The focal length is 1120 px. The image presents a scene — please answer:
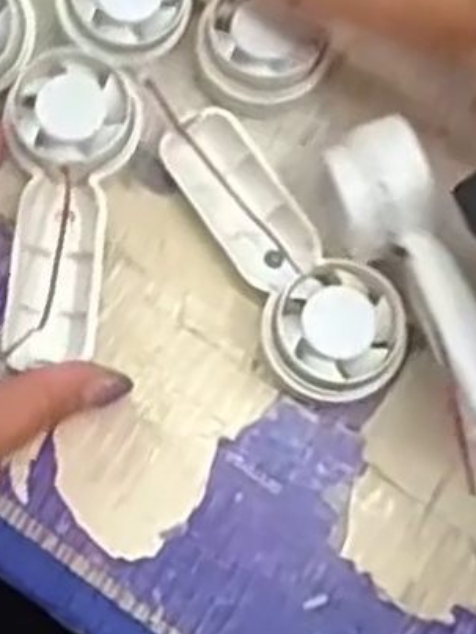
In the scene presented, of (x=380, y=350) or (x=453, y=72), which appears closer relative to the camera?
(x=380, y=350)

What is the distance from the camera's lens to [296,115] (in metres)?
0.41

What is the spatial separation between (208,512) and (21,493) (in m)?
0.06

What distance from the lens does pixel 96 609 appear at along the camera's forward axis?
36.7 cm

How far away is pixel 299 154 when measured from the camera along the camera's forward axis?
0.41 m

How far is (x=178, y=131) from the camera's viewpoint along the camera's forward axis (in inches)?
15.35

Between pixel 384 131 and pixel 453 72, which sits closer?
pixel 384 131

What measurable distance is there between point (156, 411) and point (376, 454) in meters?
0.08

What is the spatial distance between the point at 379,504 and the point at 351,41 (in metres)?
0.17

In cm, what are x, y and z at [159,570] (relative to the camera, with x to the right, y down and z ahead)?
(-2.6, 8.3, 37.1)

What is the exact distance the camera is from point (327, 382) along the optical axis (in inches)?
14.47

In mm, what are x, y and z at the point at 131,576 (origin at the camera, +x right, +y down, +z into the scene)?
(-35, 85, 370)

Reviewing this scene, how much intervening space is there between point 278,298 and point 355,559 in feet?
0.29

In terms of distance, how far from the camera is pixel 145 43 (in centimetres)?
38.8

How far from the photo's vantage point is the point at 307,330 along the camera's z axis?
1.206 ft

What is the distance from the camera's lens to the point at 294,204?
38.9 centimetres

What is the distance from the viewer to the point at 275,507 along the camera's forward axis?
378mm

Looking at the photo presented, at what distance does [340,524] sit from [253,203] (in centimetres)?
11.3

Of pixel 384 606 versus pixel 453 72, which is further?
pixel 453 72

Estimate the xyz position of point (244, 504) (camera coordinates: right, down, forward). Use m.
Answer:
(0.002, 0.063, 0.378)

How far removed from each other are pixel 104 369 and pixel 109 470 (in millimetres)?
37
